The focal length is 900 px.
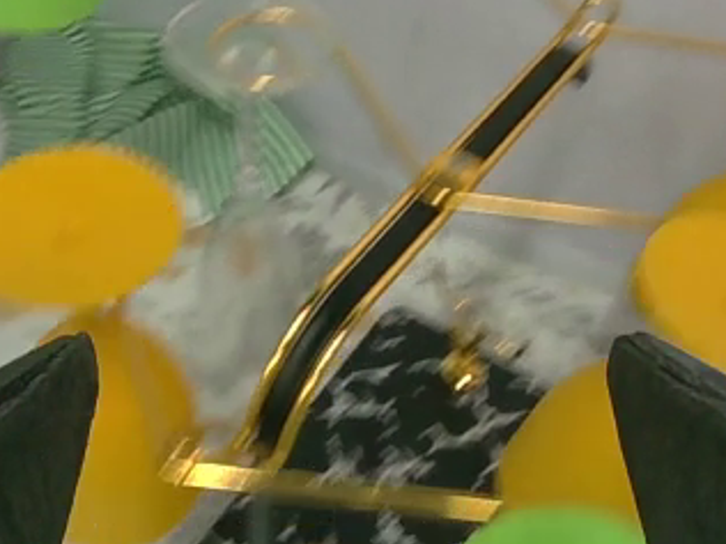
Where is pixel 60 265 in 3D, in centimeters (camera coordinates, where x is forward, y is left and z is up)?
(28.5, 9.6, 0.2)

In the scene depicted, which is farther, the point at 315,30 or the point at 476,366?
the point at 476,366

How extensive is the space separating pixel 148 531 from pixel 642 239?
1.425 feet

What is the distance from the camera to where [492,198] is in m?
0.693

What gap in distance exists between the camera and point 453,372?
608mm

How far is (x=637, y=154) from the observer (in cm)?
62.6

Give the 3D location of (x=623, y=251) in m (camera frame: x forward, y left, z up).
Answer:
(0.692, -0.200, 0.016)

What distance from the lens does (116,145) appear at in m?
0.714

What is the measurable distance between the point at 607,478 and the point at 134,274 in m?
0.207

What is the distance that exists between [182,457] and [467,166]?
16.6cm

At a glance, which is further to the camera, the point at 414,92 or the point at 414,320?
the point at 414,92

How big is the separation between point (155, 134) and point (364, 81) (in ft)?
0.586

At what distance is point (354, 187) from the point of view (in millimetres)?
741

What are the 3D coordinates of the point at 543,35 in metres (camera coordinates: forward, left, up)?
(0.595, -0.120, 0.158)

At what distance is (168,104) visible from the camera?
75.8 cm

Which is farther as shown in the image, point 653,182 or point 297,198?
point 297,198

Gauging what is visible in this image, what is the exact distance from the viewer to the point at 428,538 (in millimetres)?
533

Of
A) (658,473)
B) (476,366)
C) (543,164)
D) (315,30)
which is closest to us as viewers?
(658,473)

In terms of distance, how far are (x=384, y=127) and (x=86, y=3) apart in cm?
33.0

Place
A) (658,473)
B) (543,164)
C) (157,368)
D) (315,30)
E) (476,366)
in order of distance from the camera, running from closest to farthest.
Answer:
(658,473)
(157,368)
(315,30)
(476,366)
(543,164)

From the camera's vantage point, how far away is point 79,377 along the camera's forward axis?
0.141 m

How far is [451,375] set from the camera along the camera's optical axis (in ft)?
1.990

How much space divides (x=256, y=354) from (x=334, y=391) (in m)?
0.070
